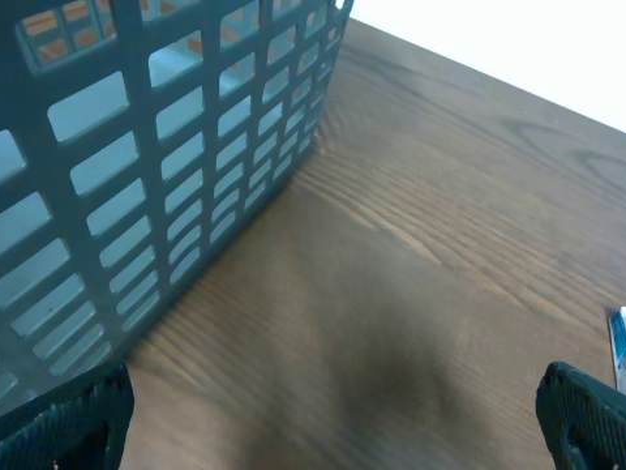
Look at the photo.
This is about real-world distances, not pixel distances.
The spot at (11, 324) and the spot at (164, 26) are 10.9 cm apart.
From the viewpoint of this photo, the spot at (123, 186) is 15.5 cm away.
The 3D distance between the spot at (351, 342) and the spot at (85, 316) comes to 16.3 cm.
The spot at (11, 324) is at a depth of 14.4 cm.
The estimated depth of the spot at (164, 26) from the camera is 13.3 cm.
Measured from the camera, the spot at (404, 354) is 28.9 cm away.
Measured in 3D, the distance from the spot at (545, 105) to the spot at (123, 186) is 53.9 cm.
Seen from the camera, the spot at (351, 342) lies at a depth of 29.0 cm.
